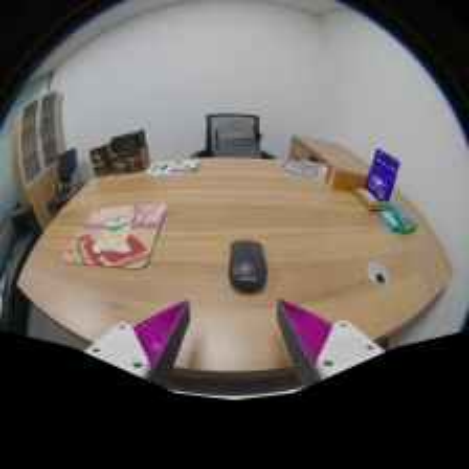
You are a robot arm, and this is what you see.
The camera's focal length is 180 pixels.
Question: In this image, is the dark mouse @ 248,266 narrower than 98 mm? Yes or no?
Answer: Yes.

